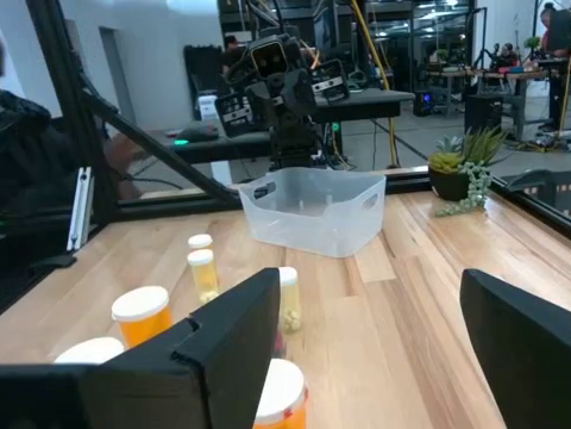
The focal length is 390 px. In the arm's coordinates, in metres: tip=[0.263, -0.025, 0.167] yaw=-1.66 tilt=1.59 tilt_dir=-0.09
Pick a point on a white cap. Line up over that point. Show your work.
White cap: pixel (144, 302)
Where the gripper would land: below the picture
Gap right in the picture ≈ -0.192 m
Gap up in the picture ≈ 0.201 m
Picture right, in the arm's axes = (cos(yaw), sin(yaw)) = (cos(-1.66), sin(-1.66)) = (-0.089, -0.996)
Picture up, in the arm's axes = (-sin(yaw), cos(yaw)) = (0.996, -0.089)
Move = gap right * picture right + gap up * picture up = -0.192 * (-0.089, -0.996) + 0.201 * (0.996, -0.089) = (0.217, 0.173) m
New position = tip + move = (0.263, -0.025) + (0.217, 0.173) = (0.480, 0.148) m
Distance to move = sqrt(0.217^2 + 0.173^2) = 0.278 m
Lined up before moving (within 0.02 m)? 0.278 >= 0.02, so no
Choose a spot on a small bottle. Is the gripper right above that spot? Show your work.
Small bottle: pixel (289, 316)
Where the gripper would land: below the picture
Gap right in the picture ≈ -0.070 m
Gap up in the picture ≈ 0.234 m
Picture right, in the arm's axes = (cos(yaw), sin(yaw)) = (cos(-1.66), sin(-1.66)) = (-0.089, -0.996)
Picture up, in the arm's axes = (-sin(yaw), cos(yaw)) = (0.996, -0.089)
Move = gap right * picture right + gap up * picture up = -0.070 * (-0.089, -0.996) + 0.234 * (0.996, -0.089) = (0.239, 0.049) m
New position = tip + move = (0.263, -0.025) + (0.239, 0.049) = (0.502, 0.024) m
Distance to move = sqrt(0.239^2 + 0.049^2) = 0.244 m
Lined up (within 0.02 m)? 0.244 >= 0.02, so no
